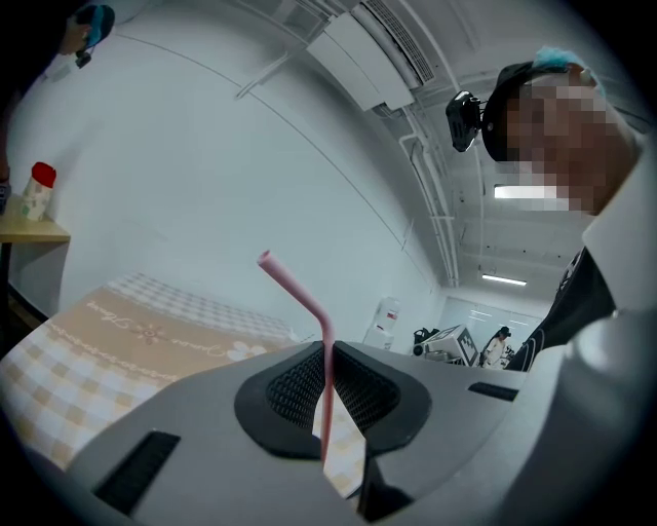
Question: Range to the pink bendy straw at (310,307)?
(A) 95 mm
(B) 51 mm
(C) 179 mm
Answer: A

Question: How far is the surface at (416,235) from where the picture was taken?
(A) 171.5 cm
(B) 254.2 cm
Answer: B

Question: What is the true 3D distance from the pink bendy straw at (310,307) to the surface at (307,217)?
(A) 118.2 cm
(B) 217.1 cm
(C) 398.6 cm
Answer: A

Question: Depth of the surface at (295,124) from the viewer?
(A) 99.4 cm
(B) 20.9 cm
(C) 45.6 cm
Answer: A

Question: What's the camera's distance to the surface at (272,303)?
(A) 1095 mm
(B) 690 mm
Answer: A

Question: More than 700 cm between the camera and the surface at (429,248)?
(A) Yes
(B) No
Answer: B

